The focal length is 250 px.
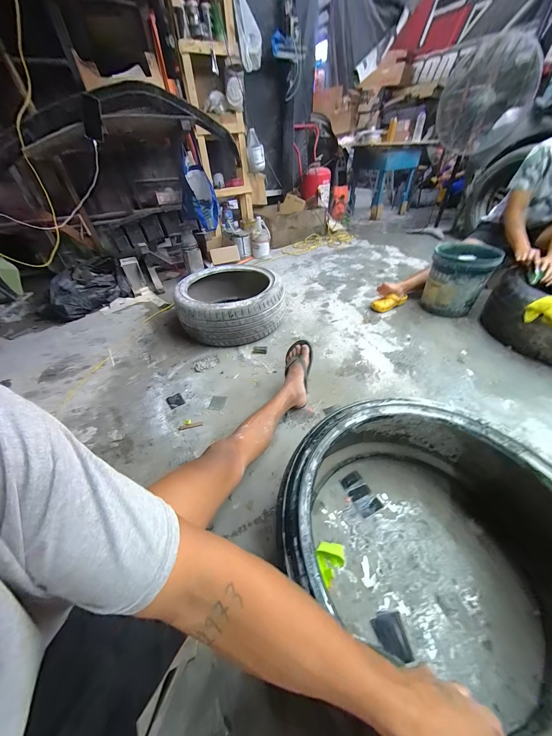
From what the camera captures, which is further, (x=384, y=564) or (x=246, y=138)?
(x=246, y=138)

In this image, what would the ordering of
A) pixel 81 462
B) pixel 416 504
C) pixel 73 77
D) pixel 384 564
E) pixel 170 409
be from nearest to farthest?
pixel 81 462 < pixel 384 564 < pixel 416 504 < pixel 170 409 < pixel 73 77

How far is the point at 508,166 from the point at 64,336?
326.4 centimetres

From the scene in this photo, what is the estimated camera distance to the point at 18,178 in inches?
63.68

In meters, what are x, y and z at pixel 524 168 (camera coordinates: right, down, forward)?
(1.226, -0.987, 1.228)

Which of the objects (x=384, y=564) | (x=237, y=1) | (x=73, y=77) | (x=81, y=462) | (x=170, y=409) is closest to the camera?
(x=81, y=462)

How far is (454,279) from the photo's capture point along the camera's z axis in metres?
1.259

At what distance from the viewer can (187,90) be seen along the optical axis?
1.643 metres

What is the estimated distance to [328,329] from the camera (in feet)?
4.457

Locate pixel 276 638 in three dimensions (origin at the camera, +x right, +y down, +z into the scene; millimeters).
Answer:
(0, 251, 231)

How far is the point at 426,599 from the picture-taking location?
21.66 inches

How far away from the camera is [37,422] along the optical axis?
0.603ft

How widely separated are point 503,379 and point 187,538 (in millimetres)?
1285

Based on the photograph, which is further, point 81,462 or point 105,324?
point 105,324

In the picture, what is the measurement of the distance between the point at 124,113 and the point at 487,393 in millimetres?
2115

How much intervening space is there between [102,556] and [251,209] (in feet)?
9.296

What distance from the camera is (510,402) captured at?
92.3 centimetres

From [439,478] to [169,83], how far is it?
2286mm

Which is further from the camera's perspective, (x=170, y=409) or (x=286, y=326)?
(x=286, y=326)

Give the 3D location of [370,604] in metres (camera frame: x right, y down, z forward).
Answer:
(0.210, 0.526, 0.554)

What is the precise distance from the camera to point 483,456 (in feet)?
2.270

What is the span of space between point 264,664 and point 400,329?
4.517 feet

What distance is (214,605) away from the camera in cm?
22.9
